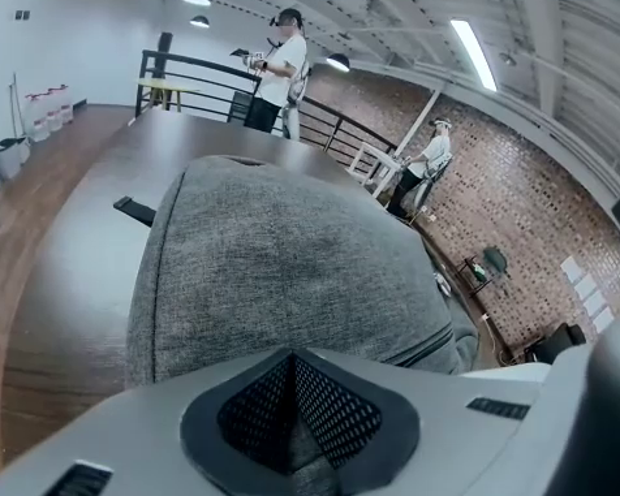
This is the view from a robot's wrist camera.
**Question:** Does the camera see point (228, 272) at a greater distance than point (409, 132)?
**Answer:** No

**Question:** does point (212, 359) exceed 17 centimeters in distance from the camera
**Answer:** No

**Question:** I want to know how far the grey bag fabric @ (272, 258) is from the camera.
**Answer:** Approx. 12.4 centimeters

